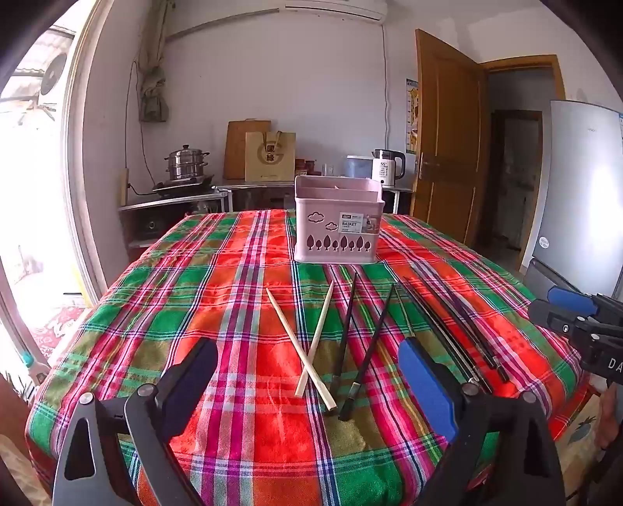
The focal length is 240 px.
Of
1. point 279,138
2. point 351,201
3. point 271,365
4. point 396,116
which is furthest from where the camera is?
point 396,116

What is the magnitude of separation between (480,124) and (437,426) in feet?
7.08

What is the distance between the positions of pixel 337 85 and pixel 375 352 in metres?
1.89

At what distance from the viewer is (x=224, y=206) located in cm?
126.0

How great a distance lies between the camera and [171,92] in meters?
1.19

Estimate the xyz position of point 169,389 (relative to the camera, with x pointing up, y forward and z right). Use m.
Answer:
(-0.040, 0.064, -0.047)

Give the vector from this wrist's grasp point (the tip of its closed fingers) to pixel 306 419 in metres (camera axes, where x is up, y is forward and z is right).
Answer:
(-0.079, 0.029, -0.001)

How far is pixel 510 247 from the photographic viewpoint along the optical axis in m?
2.76

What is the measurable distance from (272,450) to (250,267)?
0.946 feet

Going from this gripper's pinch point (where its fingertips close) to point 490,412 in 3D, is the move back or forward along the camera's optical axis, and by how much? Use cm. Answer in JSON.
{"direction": "back", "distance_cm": 8.1}

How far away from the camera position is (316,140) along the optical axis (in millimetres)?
1576

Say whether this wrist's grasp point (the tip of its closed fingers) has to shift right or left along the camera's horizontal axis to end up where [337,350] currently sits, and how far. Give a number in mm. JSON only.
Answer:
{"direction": "right", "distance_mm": 30}

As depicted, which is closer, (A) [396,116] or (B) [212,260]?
(B) [212,260]

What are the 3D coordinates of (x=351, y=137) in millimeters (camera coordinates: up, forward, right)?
(1027, 1591, 325)

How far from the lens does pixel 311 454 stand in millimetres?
133

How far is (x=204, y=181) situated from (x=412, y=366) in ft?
4.77

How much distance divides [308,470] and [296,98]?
1.91 meters

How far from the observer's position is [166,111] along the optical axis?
4.115 feet

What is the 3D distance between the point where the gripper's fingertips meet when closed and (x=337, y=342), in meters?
0.12

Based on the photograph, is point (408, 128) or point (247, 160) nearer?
point (247, 160)

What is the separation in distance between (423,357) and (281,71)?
195.4 centimetres

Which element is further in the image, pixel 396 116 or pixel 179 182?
pixel 396 116

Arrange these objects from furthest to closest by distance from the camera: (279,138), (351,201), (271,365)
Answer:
(279,138) → (351,201) → (271,365)

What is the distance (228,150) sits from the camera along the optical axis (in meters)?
1.48

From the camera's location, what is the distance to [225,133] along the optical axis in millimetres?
1456

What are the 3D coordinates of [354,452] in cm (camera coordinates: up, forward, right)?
(-12.8, 13.3, 3.3)

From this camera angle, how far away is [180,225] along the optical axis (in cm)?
58.5
